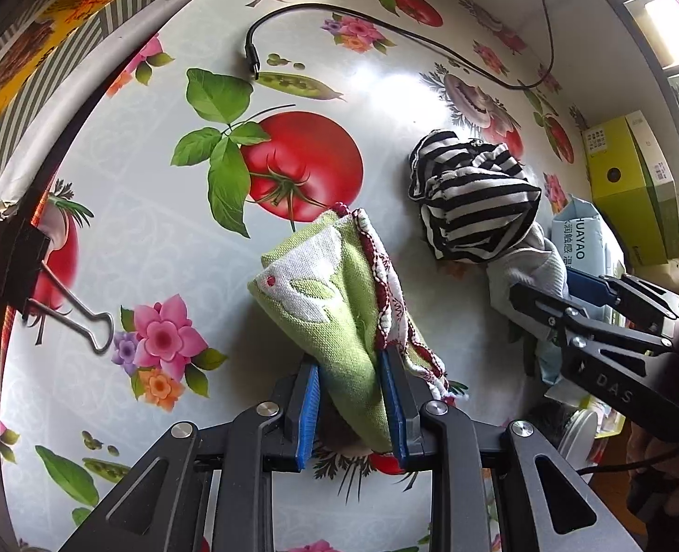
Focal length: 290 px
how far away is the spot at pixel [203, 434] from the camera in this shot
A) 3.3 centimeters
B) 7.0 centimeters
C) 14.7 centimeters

B) 7.0 centimeters

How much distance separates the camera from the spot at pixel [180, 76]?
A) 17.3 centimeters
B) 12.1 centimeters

B) 12.1 centimeters

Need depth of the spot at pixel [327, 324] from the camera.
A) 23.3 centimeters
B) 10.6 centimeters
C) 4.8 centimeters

B) 10.6 centimeters

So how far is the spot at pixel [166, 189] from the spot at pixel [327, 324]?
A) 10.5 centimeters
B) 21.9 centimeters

A) 10.5 centimeters

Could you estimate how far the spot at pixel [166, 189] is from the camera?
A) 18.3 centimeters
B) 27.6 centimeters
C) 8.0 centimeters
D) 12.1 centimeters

D) 12.1 centimeters

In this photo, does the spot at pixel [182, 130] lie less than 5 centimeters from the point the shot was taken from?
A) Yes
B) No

B) No

